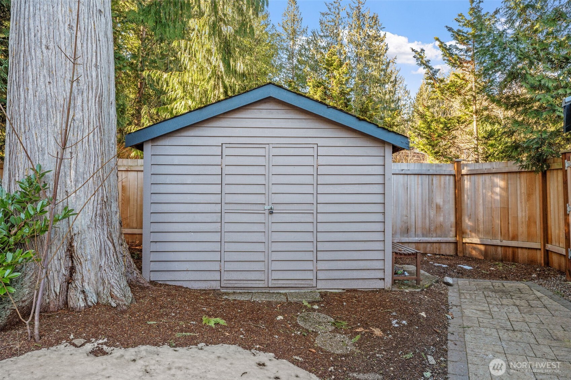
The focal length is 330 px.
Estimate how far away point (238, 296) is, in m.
4.02
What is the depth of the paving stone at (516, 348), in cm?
290.2
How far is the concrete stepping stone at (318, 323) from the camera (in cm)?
332.6
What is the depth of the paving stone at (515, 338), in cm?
313.1
